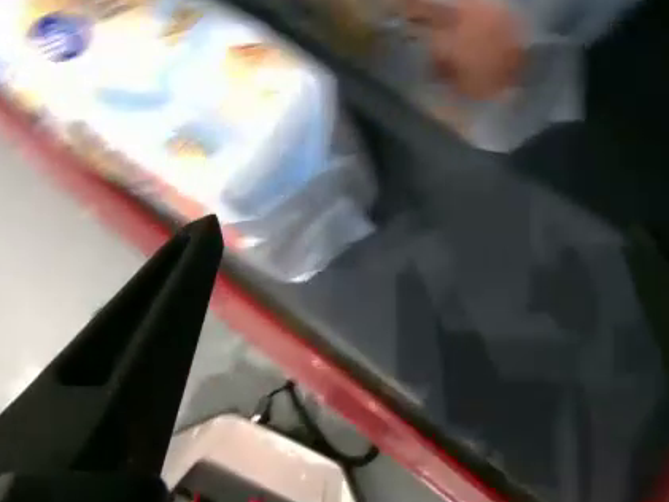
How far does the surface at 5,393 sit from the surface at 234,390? 54.6 cm
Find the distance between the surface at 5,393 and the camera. 125.7 cm
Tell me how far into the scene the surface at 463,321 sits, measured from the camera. 24.8 cm
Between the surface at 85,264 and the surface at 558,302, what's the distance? 126.2 cm
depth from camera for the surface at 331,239 26.0 cm
